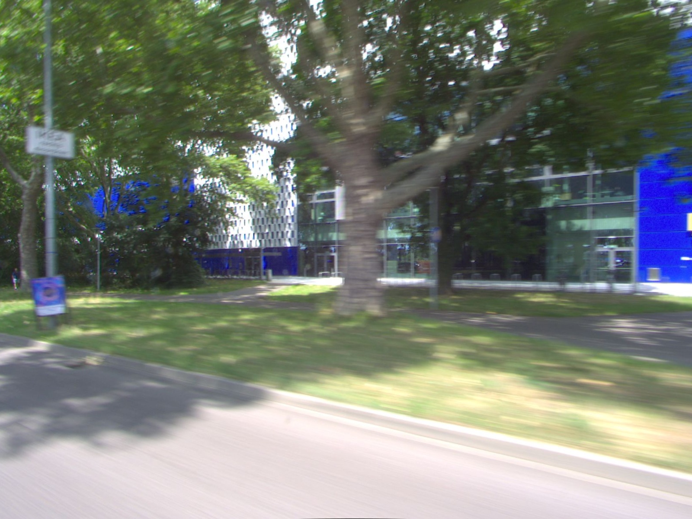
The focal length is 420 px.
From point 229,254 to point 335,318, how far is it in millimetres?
32836

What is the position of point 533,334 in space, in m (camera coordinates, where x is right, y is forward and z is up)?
(4.43, 9.96, -1.70)

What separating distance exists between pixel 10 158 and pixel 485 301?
22821mm

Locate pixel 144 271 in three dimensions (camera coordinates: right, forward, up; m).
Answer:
(-16.16, 34.24, -0.96)

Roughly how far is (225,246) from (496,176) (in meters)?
36.2

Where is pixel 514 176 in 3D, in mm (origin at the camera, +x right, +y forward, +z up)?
(8298, 20951, 3935)

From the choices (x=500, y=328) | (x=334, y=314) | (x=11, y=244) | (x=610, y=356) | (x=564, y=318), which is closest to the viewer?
(x=610, y=356)

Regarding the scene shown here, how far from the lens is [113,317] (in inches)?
444

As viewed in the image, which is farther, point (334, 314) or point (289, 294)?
point (289, 294)

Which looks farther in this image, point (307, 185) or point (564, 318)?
point (307, 185)

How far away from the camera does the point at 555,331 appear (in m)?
10.4

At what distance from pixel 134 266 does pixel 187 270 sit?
19.5 ft

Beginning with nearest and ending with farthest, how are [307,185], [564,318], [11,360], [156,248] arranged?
[11,360] → [564,318] → [307,185] → [156,248]

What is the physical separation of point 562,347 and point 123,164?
16.8 meters

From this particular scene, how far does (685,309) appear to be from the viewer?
15111 millimetres

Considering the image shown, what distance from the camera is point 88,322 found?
1064cm

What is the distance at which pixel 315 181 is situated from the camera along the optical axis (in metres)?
23.8

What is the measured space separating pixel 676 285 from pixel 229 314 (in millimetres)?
27422

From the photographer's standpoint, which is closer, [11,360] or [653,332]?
[11,360]

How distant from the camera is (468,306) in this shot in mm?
17069

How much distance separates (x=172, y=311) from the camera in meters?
13.0

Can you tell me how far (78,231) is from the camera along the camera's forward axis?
51.4 m

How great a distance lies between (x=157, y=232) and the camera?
100 ft
